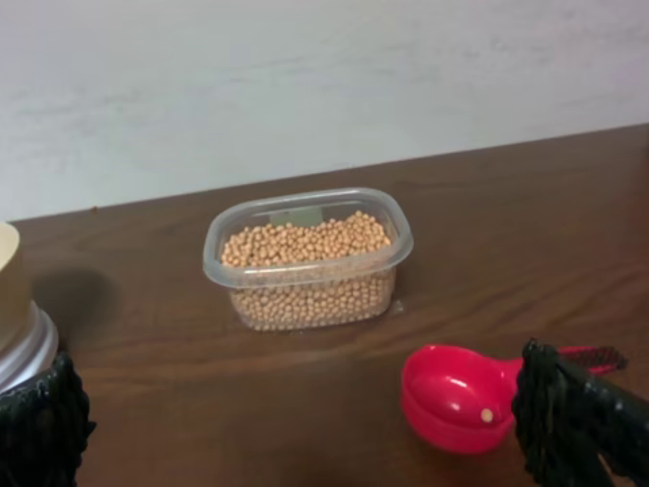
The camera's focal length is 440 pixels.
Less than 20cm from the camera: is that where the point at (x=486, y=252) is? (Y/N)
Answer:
N
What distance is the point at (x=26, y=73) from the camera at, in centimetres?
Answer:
Somewhere near 49.2cm.
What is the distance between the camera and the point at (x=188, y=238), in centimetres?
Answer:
49.9cm.
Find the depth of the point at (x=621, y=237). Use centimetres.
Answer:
It's roughly 42.5cm from the lens.
